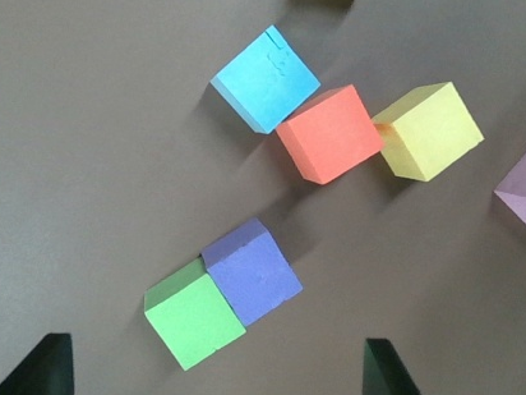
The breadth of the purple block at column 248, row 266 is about 56 millimetres.
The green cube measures 58 millimetres across.
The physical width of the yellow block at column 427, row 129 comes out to 82 millimetres.
